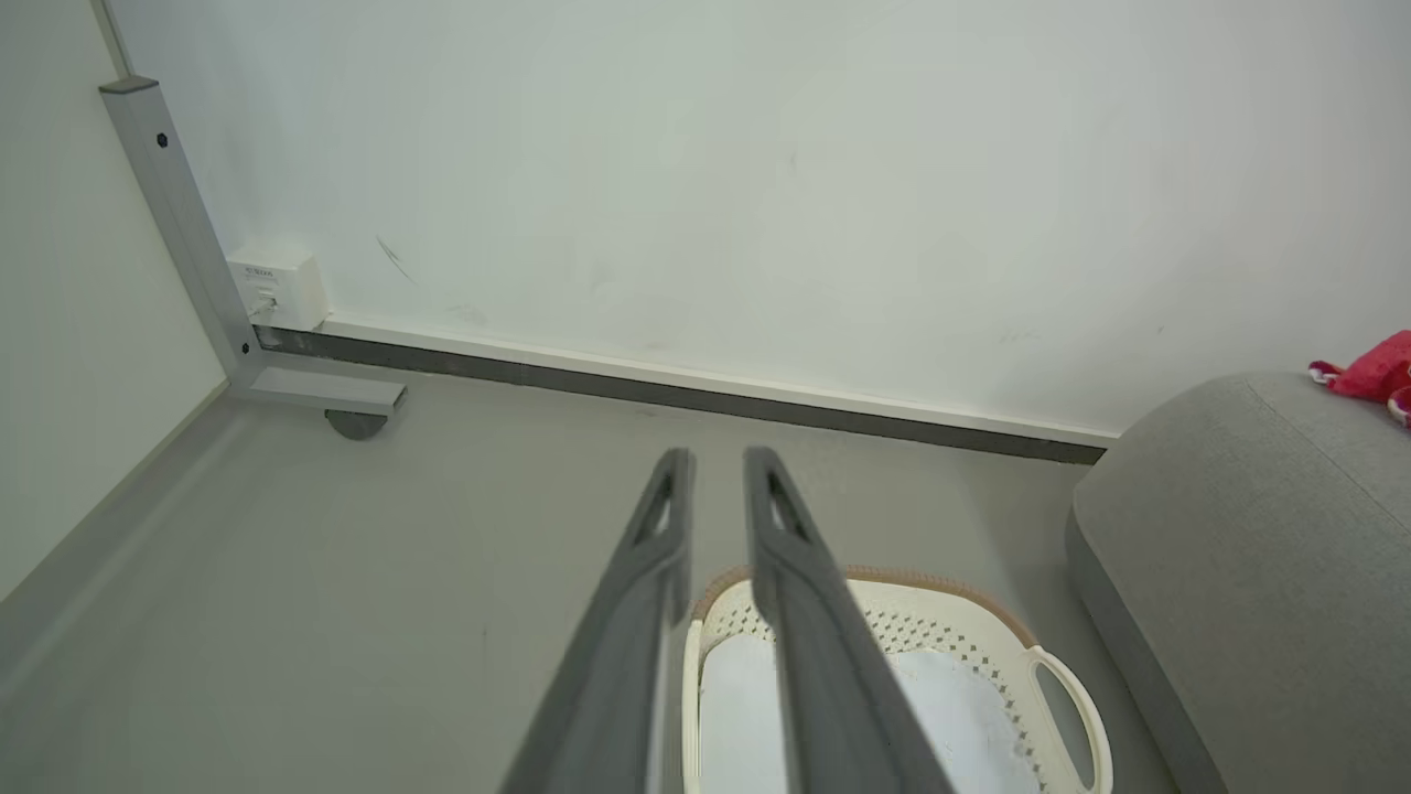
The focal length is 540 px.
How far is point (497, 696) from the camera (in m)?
0.483
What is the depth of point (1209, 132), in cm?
57.2
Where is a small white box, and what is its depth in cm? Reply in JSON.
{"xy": [277, 271], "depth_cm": 64.6}
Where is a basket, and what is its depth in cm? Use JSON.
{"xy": [923, 610], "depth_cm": 49.3}
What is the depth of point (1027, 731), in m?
0.427
